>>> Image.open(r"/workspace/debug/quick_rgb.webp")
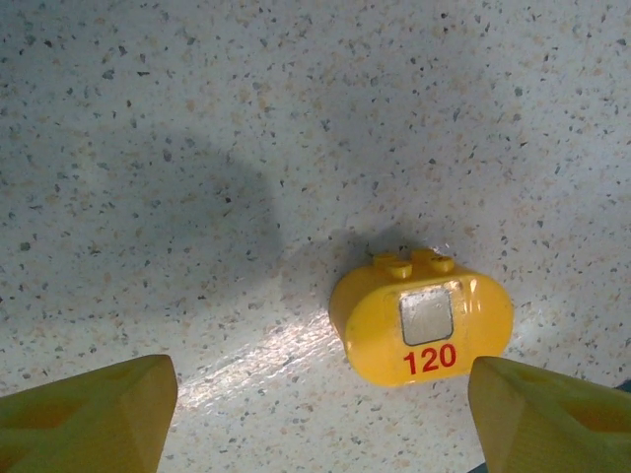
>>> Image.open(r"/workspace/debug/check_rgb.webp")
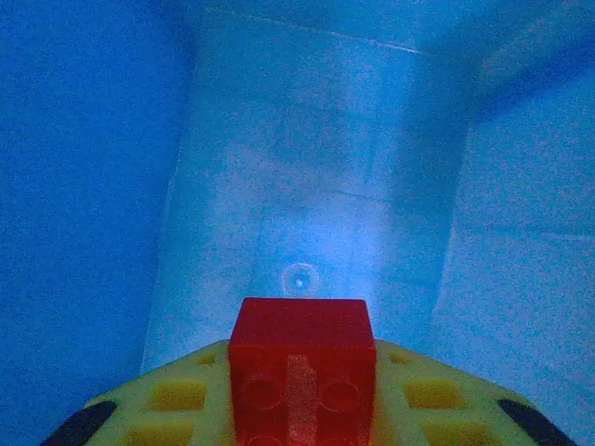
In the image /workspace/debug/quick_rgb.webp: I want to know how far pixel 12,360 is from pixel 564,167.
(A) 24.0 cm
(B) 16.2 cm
A
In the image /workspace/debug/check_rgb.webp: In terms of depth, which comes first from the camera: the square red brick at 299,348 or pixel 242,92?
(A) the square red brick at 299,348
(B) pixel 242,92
A
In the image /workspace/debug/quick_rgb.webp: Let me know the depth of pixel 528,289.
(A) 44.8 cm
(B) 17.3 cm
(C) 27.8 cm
B
